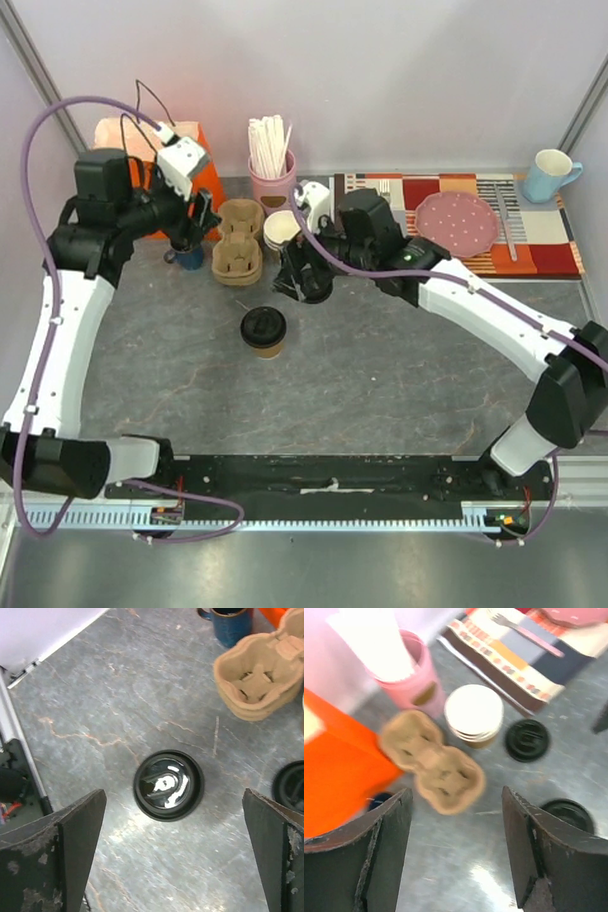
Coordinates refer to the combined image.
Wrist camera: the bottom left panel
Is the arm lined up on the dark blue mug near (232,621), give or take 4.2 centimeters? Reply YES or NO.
NO.
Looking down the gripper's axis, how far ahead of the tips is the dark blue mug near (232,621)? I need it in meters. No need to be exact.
Around 0.31 meters to go.
